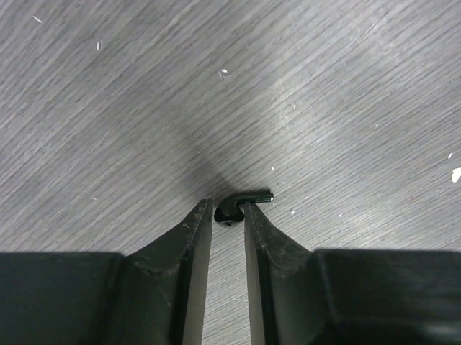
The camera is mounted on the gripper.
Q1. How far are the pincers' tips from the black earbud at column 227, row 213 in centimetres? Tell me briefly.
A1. About 0.5 cm straight-line.

